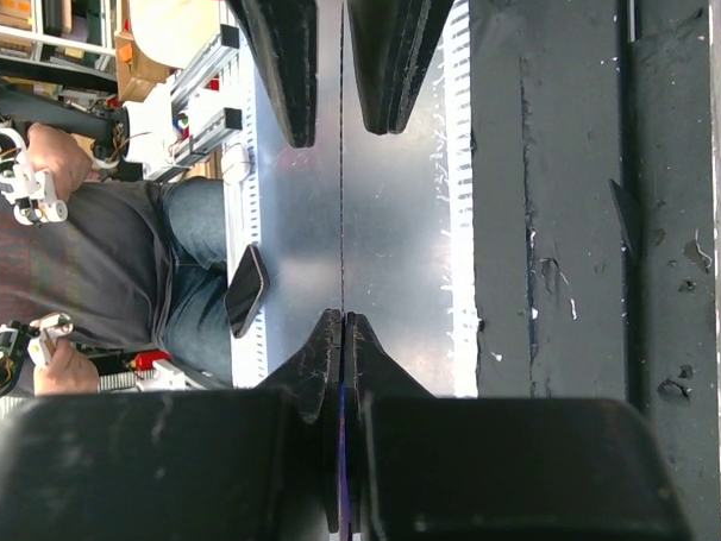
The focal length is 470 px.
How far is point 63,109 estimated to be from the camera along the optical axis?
0.77 metres

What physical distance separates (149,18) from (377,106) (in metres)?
1.26

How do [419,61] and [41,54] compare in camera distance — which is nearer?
[419,61]

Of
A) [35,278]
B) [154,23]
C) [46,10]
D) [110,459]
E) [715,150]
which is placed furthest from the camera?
[46,10]

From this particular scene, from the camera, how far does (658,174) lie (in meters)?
0.25

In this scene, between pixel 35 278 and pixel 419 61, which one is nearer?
pixel 419 61

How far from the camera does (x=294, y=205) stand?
0.56 m

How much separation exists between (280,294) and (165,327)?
54.0 centimetres

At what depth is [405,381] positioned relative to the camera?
0.09 m

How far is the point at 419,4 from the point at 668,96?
224mm

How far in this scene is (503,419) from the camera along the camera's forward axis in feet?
0.11

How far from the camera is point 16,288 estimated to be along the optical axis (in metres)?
0.84

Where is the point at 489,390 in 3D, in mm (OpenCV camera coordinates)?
(95, 88, 344)

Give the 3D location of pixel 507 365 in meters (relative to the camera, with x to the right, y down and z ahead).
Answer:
(0.104, 0.067, 0.331)

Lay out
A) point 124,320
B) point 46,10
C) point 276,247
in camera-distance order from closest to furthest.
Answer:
point 276,247 < point 124,320 < point 46,10

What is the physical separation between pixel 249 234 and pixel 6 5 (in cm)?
408.8

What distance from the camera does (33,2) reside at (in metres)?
3.35

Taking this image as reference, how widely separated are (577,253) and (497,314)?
0.240ft

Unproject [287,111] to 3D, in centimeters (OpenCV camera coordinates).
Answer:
(-1.6, -3.5, 10.0)

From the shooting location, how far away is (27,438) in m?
0.03

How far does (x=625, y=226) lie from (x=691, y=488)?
5.67 inches

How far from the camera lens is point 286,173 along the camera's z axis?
57.2 centimetres
